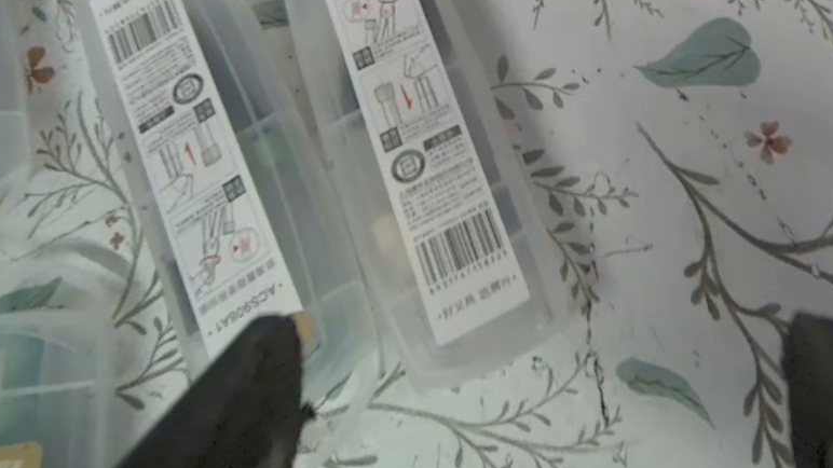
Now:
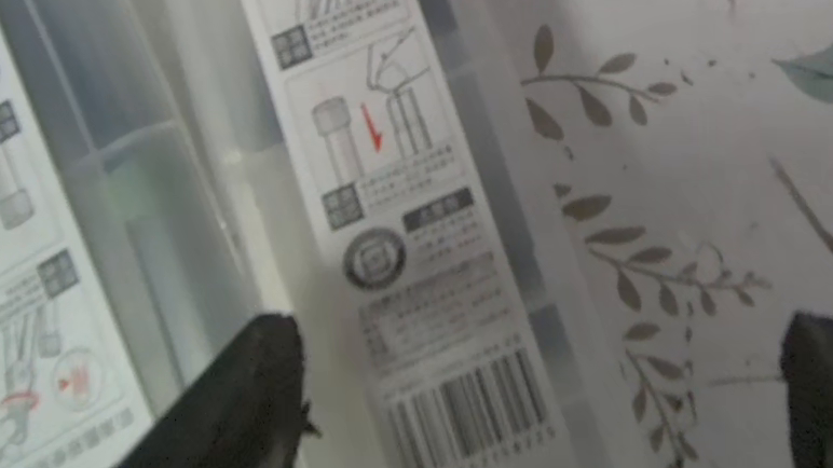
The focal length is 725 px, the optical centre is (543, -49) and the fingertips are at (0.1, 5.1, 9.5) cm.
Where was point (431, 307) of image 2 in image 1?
[439, 190]
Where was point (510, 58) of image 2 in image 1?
[484, 69]
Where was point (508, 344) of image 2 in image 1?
[481, 207]
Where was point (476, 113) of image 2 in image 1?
[462, 89]
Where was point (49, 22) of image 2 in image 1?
[231, 58]
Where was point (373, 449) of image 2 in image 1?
[405, 268]
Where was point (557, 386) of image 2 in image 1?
[508, 229]
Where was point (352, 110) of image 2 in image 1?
[396, 88]
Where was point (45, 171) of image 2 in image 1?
[228, 134]
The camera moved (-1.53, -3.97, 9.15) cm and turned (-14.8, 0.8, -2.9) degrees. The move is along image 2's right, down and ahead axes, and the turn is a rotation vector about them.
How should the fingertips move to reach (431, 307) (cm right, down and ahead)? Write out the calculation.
Same point in image 1: (439, 190)
Lens distortion: small
Without the rotation = (439, 190) rotated by (14.8, -0.8, 2.9) degrees = (427, -10)
Parallax in y = -10 - 307 = -317 px
Pixels from centre = -10 - (-49) = 39 px
Depth = (focal length × move down - pixels from centre × move ahead) / parallax = (725 × (-3.97) - 39 × 9.15) / (-317) = (-2878.25 - 356.85) / (-317) = -3235.1 / (-317) = 10.2 cm
Right of the camera ≈ -1.6 cm
Down from the camera ≈ 4.7 cm
From the fingertips = (right, down, depth) - fingertips = (-1.6, 4.7, 10.2) - (0.1, 5.1, 9.5) = (-1.7, -0.4, 0.7) cm
Between the fingers? maybe
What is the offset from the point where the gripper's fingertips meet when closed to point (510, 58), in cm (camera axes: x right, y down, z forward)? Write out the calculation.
Same point in image 1: (484, 69)
Lens distortion: small
Without the rotation = (484, 69) rotated by (14.8, -0.8, 2.9) degrees = (473, -123)
Parallax in y = -123 - 58 = -181 px
Pixels from centre = -123 - (-49) = -74 px
Depth = (focal length × move down - pixels from centre × move ahead) / parallax = (725 × (-3.97) - (-74) × 9.15) / (-181) = (-2878.25 - (-677.1)) / (-181) = -2201.15 / (-181) = 12.2 cm
Right of the camera = (x - centre x) × depth / focal length = (510 - 543) × 12.2 / 725 = -0.6 cm
Down from the camera = (y - centre y) × depth / focal length = (58 - (-49)) × 12.2 / 725 = 1.8 cm
From the fingertips = (right, down, depth) - fingertips = (-0.6, 1.8, 12.2) - (0.1, 5.1, 9.5) = (-0.7, -3.3, 2.7) cm
Between the fingers? no
